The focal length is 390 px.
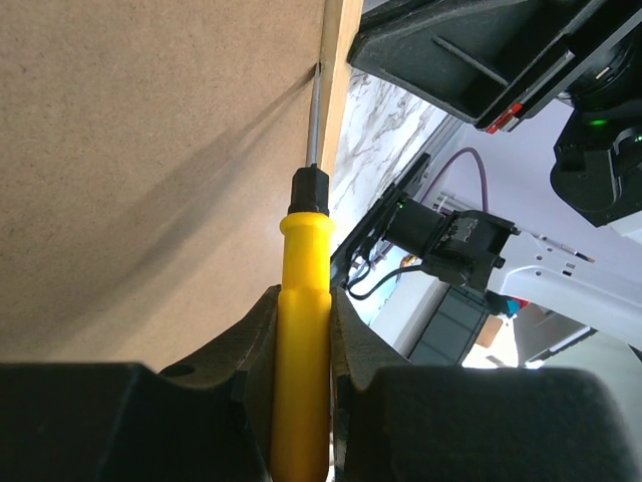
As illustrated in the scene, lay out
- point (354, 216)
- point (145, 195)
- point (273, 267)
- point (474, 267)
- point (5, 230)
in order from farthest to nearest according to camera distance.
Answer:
point (474, 267), point (354, 216), point (273, 267), point (145, 195), point (5, 230)

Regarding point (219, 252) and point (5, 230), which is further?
point (219, 252)

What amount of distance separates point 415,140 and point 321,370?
0.43 meters

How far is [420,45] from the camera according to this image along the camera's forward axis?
0.17 m

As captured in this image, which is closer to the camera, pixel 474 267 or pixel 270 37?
pixel 270 37

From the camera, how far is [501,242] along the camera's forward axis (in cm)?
43.3

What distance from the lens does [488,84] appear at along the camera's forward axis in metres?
0.19

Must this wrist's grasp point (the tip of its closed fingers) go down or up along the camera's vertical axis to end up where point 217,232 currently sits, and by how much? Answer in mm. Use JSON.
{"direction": "up", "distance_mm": 24}

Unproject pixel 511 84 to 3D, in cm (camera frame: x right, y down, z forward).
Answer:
(9.0, -7.7, 18.7)

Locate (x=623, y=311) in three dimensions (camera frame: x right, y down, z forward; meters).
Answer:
(0.289, 0.064, 0.376)

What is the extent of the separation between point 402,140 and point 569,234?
1.631 ft

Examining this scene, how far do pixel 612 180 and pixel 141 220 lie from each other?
27.9cm

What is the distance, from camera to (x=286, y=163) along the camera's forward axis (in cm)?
18.7

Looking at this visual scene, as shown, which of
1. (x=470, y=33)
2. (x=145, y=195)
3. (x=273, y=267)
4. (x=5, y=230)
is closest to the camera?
(x=5, y=230)

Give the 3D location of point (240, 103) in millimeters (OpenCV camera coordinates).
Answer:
(-28, -47, 130)

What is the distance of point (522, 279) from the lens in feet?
1.35

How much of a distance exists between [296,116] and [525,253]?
0.34m

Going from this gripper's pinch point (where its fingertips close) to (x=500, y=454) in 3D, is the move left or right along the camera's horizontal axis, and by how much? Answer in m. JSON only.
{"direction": "right", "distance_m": 0.020}

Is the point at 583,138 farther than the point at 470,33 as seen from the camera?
Yes

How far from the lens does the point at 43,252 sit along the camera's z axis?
0.312 ft

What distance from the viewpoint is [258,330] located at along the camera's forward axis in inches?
3.91

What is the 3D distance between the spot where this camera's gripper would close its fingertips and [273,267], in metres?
0.11

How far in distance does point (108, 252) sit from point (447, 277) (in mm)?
397

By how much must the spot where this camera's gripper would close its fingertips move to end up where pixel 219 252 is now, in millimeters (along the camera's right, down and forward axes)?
(-41, -16, 28)

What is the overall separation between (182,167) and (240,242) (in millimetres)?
74

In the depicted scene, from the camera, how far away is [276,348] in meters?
0.09

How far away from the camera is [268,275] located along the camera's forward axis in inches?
10.15
